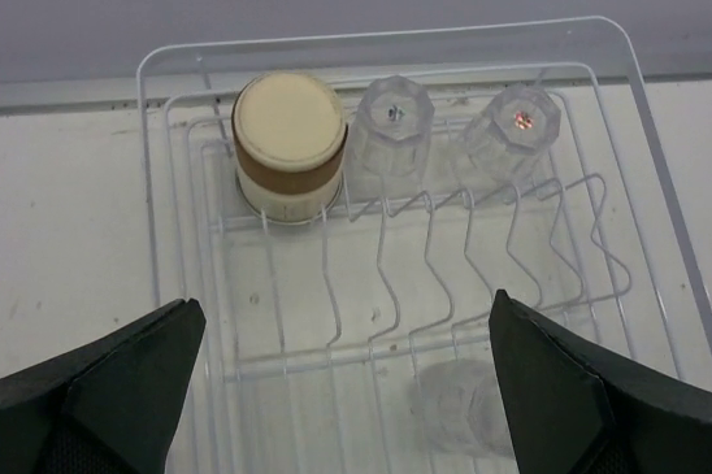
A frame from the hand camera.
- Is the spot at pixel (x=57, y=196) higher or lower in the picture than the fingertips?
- higher
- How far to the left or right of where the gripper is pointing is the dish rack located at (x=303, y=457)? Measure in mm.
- left 37 mm
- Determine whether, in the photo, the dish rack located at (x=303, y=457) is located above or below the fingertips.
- below
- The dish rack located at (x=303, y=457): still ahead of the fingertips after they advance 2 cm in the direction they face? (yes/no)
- yes
